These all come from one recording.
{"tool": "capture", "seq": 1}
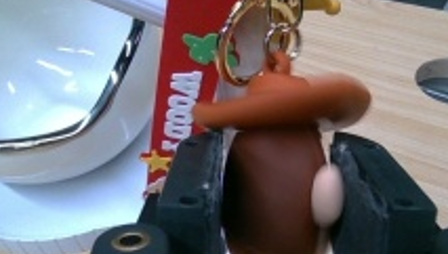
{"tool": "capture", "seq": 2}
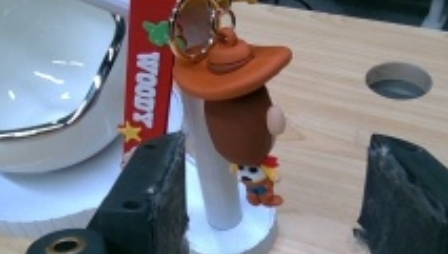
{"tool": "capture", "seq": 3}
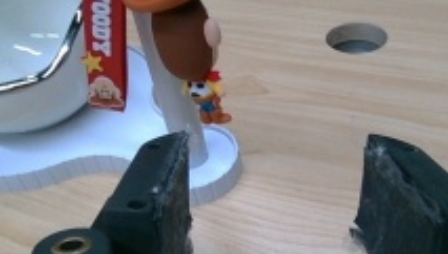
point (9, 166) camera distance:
30.3 cm.
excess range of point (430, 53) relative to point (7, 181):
5.1 cm.
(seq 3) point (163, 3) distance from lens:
17.2 cm.
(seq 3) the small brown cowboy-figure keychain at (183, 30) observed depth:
18.0 cm.
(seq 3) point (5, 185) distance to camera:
30.1 cm.
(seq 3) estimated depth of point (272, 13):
43.7 cm.
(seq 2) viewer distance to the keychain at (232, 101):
15.2 cm.
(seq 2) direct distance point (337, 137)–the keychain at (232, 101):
17.9 cm.
